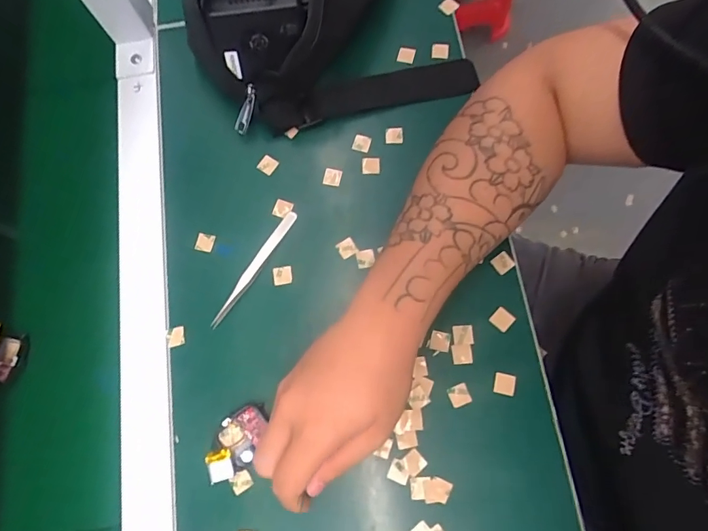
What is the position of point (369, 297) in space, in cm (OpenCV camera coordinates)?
(1.1, 2.3, 31.6)

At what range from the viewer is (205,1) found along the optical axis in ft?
1.251

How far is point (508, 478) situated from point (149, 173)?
400mm

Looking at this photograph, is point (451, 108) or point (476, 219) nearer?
point (476, 219)

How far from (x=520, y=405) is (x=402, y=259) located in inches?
5.96

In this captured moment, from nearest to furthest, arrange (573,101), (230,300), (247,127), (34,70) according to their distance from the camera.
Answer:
(573,101)
(230,300)
(247,127)
(34,70)

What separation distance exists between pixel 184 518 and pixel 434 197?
0.301 m

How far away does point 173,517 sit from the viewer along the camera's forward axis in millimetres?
340

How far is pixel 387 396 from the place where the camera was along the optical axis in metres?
0.289

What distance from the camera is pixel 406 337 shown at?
302 millimetres

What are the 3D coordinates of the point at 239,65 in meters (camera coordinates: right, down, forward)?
(-0.098, -0.173, 0.392)

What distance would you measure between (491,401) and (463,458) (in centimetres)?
4.8

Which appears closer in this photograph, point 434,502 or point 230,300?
point 434,502

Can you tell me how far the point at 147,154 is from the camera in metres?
0.427

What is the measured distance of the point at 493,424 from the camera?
351 millimetres

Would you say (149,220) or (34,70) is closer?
(149,220)

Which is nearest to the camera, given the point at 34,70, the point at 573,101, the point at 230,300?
the point at 573,101

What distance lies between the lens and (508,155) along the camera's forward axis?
1.078ft

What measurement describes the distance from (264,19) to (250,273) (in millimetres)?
208

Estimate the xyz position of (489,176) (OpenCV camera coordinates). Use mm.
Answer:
(97, -64, 328)

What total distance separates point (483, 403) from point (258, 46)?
347 mm

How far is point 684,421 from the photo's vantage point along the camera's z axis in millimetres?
314

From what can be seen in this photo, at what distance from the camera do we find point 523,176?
13.12 inches
